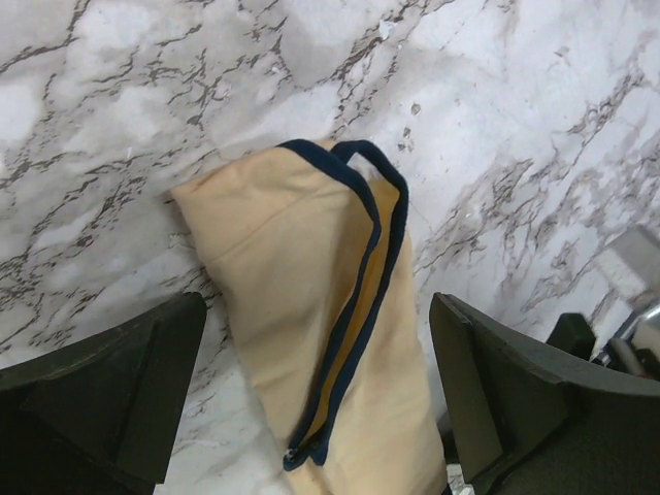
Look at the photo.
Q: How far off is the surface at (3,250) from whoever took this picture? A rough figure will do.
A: ~12 centimeters.
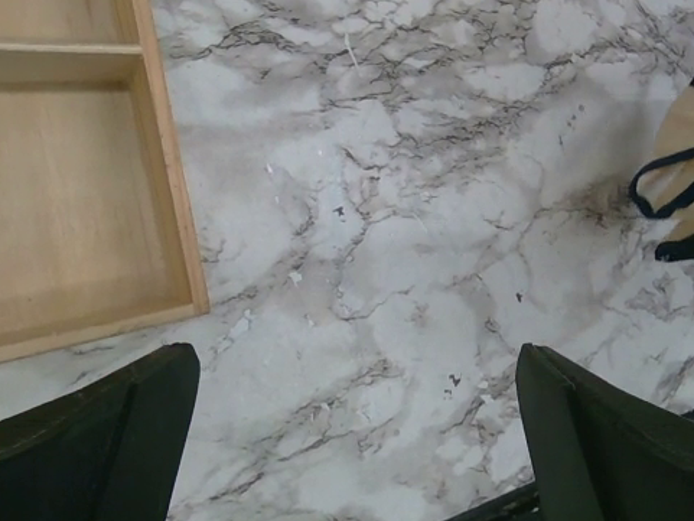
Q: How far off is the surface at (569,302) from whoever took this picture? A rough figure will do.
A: ~42 centimeters.
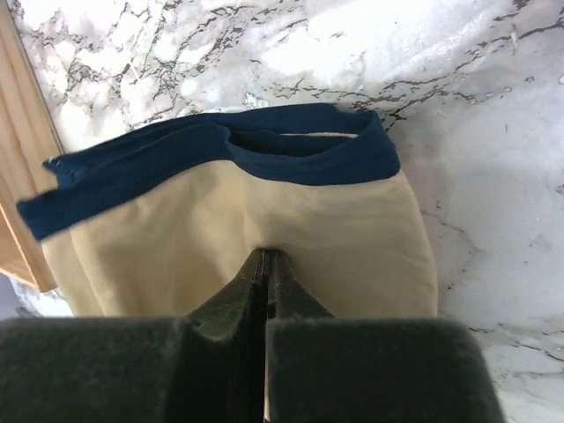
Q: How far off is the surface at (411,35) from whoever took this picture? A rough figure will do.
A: ~9 centimeters.
